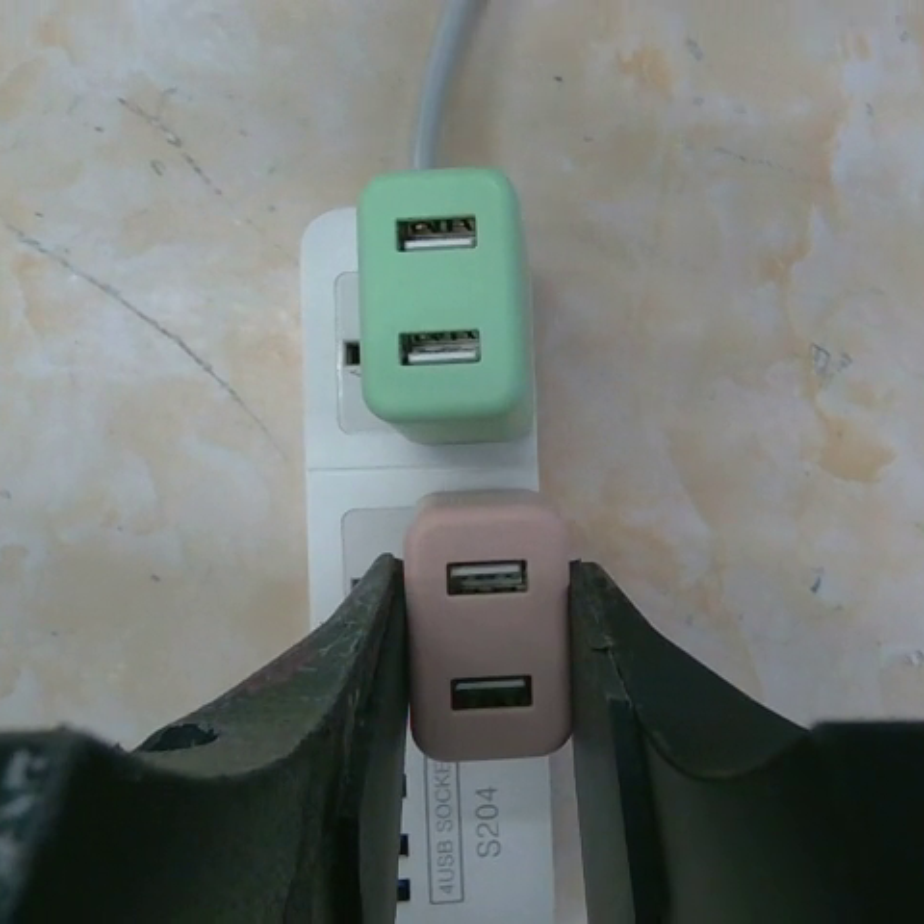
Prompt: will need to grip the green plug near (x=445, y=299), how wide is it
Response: Roughly 0.027 meters

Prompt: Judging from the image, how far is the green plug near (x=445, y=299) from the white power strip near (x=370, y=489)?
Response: Roughly 0.068 meters

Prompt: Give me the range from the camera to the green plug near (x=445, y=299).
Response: Roughly 0.130 meters

